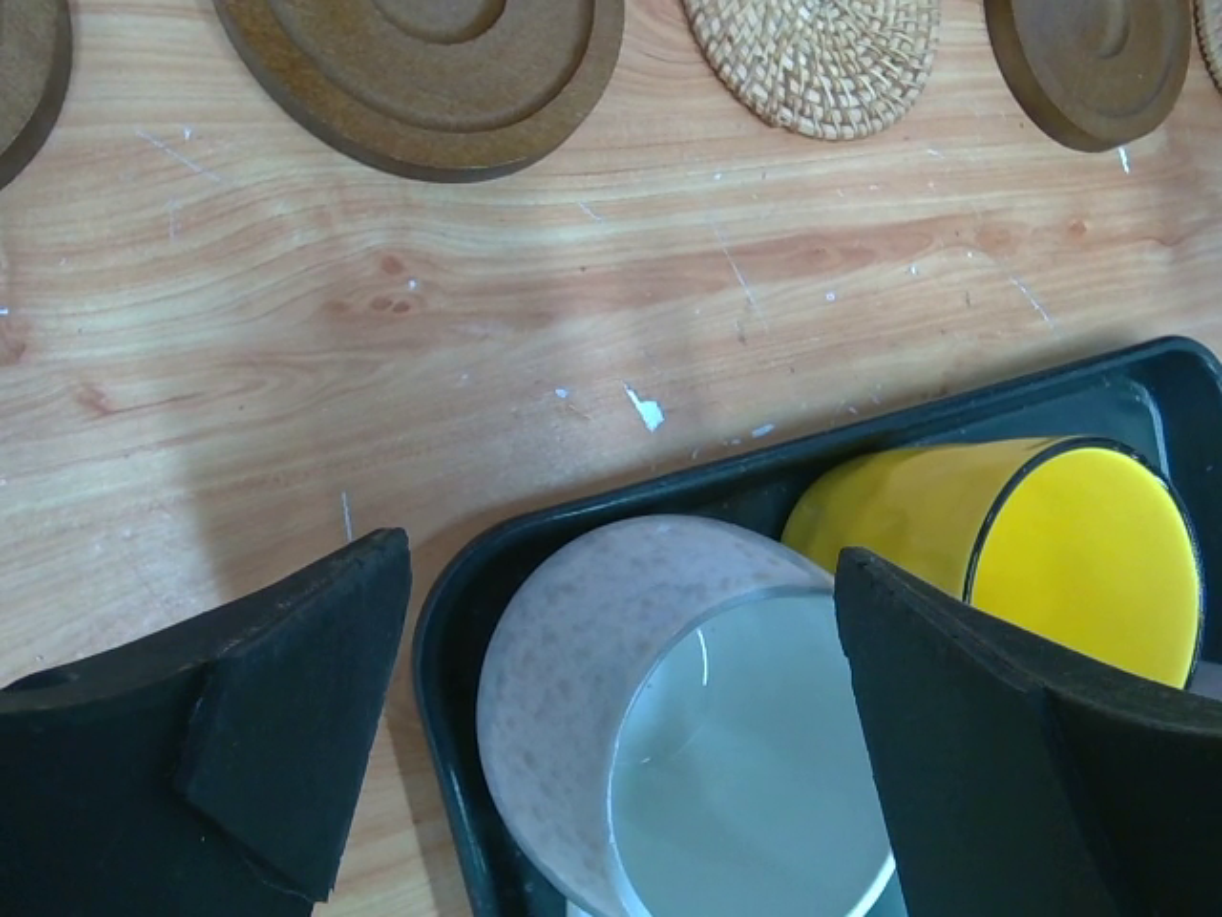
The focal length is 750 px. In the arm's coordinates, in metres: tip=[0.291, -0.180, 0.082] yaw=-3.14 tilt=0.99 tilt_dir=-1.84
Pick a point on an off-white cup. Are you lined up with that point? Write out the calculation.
Off-white cup: pixel (673, 746)
Where the gripper would land if lowered straight down: (588, 552)
Error right in the picture ≈ 0.043 m
Error up in the picture ≈ -0.059 m
Picture right, in the arm's axes = (cos(yaw), sin(yaw)) = (cos(-3.14), sin(-3.14)) = (-1.000, -0.002)
Picture up, in the arm's axes = (-sin(yaw), cos(yaw)) = (0.002, -1.000)
Move = error right · picture right + error up · picture up = 0.043 · (-1.000, -0.002) + (-0.059) · (0.002, -1.000) = (-0.043, 0.059) m
Target = tip + move = (0.291, -0.180) + (-0.043, 0.059) = (0.248, -0.121) m
Distance to move = √((-0.043)² + 0.059²) = 0.073 m
Lined up (within 0.02 m)? 0.073 ≥ 0.02, so no
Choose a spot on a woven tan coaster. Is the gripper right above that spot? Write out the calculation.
Woven tan coaster: pixel (825, 67)
Where the gripper would land if lowered straight down: (588, 552)
Error right in the picture ≈ 0.095 m
Error up in the picture ≈ 0.161 m
Picture right, in the arm's axes = (cos(yaw), sin(yaw)) = (cos(-3.14), sin(-3.14)) = (-1.000, -0.002)
Picture up, in the arm's axes = (-sin(yaw), cos(yaw)) = (0.002, -1.000)
Move = error right · picture right + error up · picture up = 0.095 · (-1.000, -0.002) + 0.161 · (0.002, -1.000) = (-0.095, -0.161) m
Target = tip + move = (0.291, -0.180) + (-0.095, -0.161) = (0.196, -0.341) m
Distance to move = √((-0.095)² + (-0.161)²) = 0.187 m
Lined up (within 0.02 m)? 0.187 ≥ 0.02, so no
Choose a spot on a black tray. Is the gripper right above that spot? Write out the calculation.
Black tray: pixel (1152, 396)
Where the gripper would land if lowered straight down: (588, 552)
Error right in the picture ≈ 0.276 m
Error up in the picture ≈ 0.065 m
Picture right, in the arm's axes = (cos(yaw), sin(yaw)) = (cos(-3.14), sin(-3.14)) = (-1.000, -0.002)
Picture up, in the arm's axes = (-sin(yaw), cos(yaw)) = (0.002, -1.000)
Move = error right · picture right + error up · picture up = 0.276 · (-1.000, -0.002) + 0.065 · (0.002, -1.000) = (-0.276, -0.066) m
Target = tip + move = (0.291, -0.180) + (-0.276, -0.066) = (0.015, -0.246) m
Distance to move = √((-0.276)² + (-0.066)²) = 0.284 m
Lined up (within 0.02 m)? 0.284 ≥ 0.02, so no
